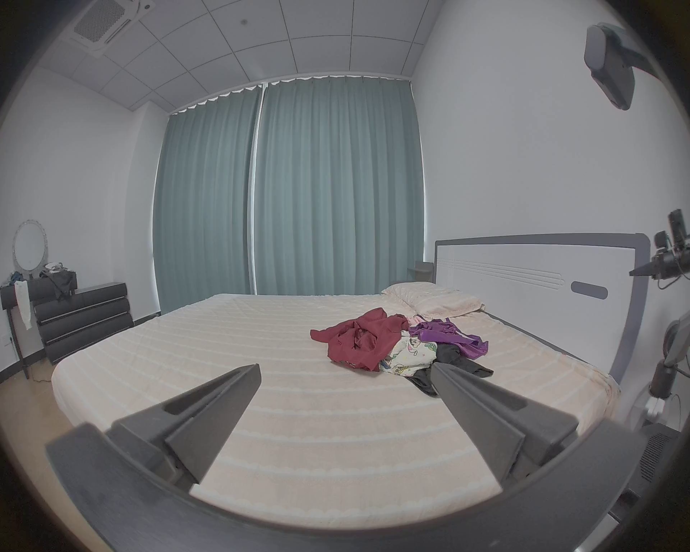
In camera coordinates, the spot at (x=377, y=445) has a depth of 0.28 m.
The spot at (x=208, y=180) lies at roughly 1.69 m from the camera.
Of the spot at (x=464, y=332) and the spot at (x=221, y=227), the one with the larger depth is the spot at (x=221, y=227).
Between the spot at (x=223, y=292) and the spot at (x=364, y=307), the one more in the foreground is the spot at (x=364, y=307).
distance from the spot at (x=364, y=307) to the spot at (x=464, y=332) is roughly 0.62 m
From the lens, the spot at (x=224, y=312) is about 1.07 m away.
